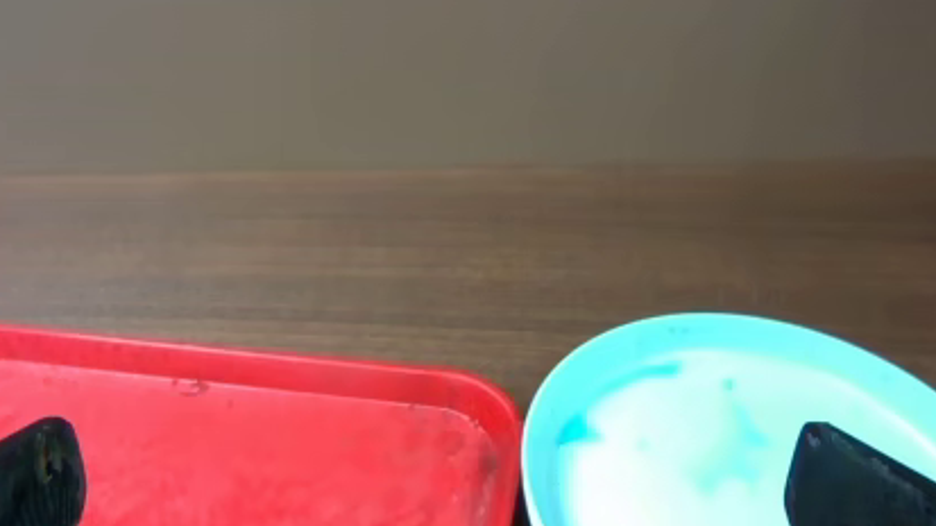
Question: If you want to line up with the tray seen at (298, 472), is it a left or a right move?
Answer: left

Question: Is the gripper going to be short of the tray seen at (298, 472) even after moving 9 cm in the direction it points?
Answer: yes

